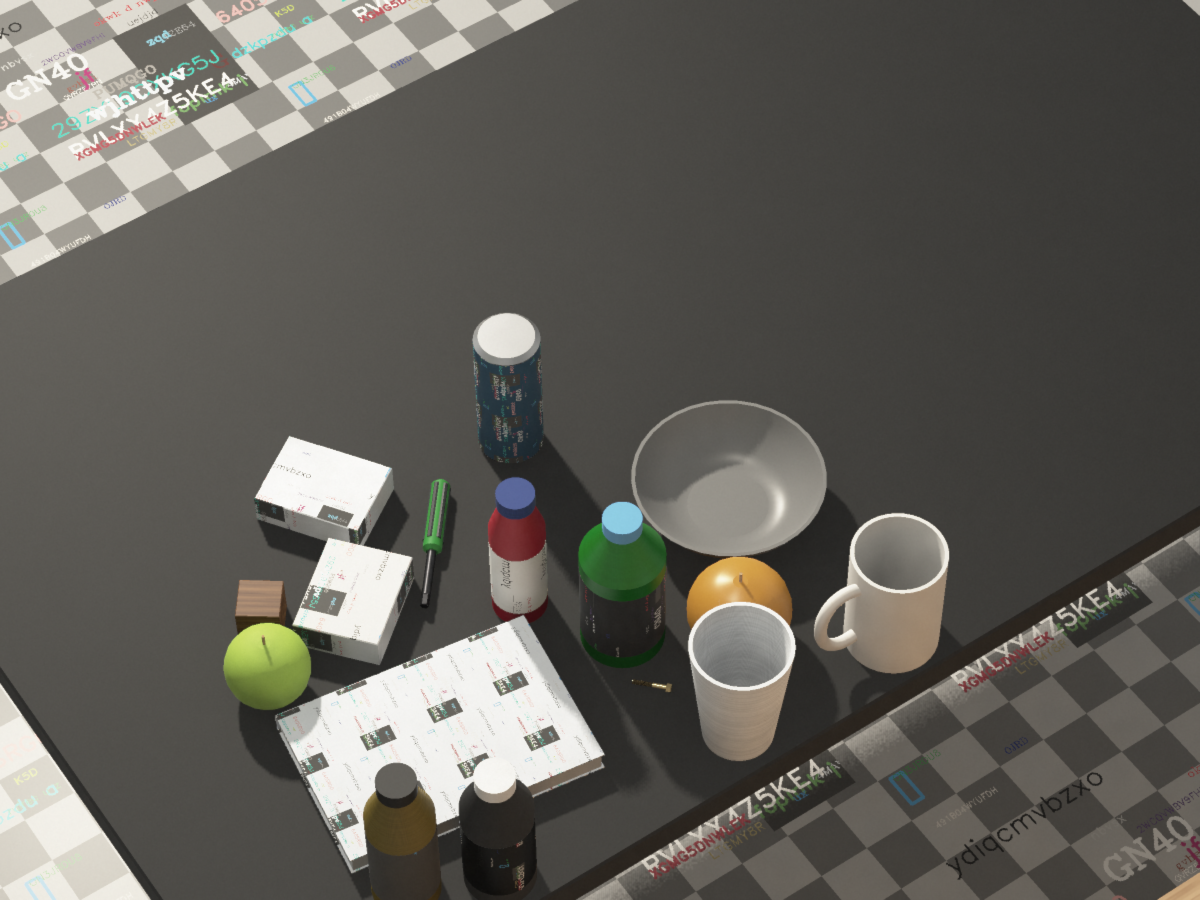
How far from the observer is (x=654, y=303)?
9.516 feet

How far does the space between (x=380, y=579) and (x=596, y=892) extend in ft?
2.25

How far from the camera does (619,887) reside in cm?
328.4

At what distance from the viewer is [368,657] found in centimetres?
267.6

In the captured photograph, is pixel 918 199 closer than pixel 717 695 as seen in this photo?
No

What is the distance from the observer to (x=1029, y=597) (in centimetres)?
271.5

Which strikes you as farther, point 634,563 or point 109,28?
point 109,28

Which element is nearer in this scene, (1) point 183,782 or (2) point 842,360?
(1) point 183,782

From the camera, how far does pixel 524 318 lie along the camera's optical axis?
2.72m

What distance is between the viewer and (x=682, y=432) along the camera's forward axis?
2.78 metres

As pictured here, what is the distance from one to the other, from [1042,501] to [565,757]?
455 millimetres

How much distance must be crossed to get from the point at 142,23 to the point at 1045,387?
151.1 cm

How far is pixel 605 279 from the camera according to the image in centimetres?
291.7

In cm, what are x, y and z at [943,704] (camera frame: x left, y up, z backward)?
(-33.7, -25.0, -340.8)

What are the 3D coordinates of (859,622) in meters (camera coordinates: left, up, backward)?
(-0.197, -0.131, -2.641)

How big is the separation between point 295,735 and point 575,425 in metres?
0.38

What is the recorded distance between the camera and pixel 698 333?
9.450 feet
